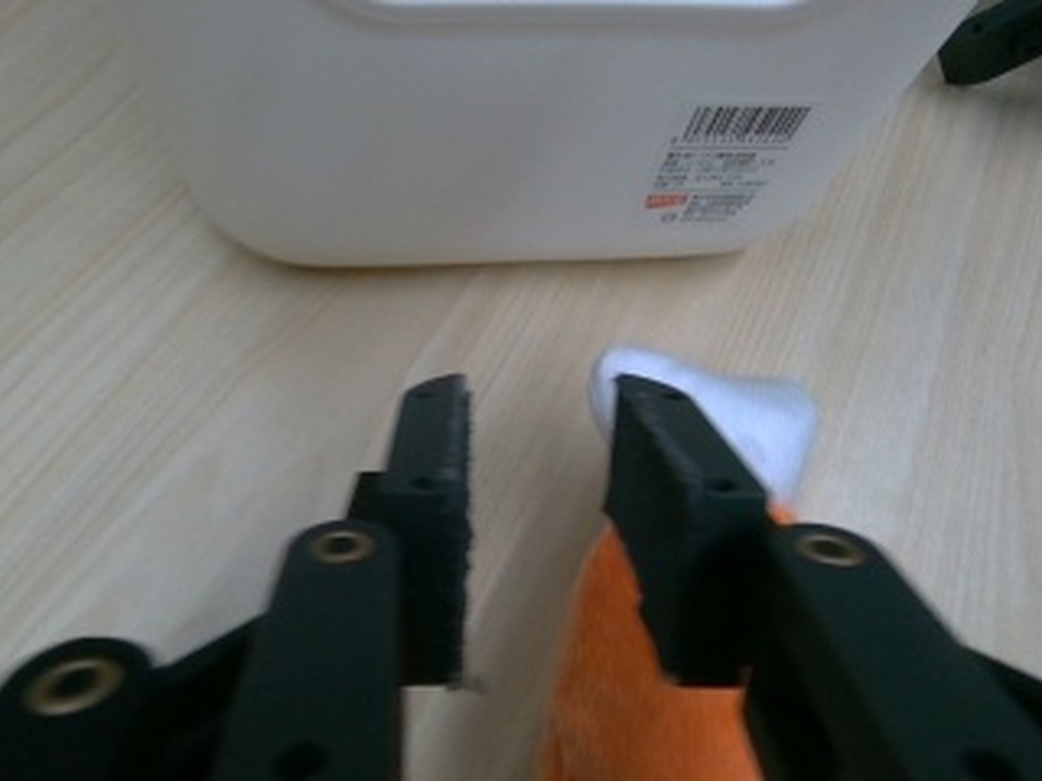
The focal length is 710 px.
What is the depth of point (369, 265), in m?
0.184
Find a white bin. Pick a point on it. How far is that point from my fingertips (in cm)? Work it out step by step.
Where the fingertips would meet: at (539, 437), depth ≈ 11.4 cm
White bin: at (405, 131), depth ≈ 14.0 cm
Ahead = object depth − fingertip depth = 14.0 − 11.4 = 2.6 cm
Right of the fingertips ≈ -2.4 cm
Down from the fingertips ≈ -5.9 cm
Straight-line distance = √(ahead² + right² + down²) = √(2.6² + (-2.4)² + (-5.9)²) = 6.9 cm
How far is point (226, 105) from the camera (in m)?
0.134
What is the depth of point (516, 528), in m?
0.166
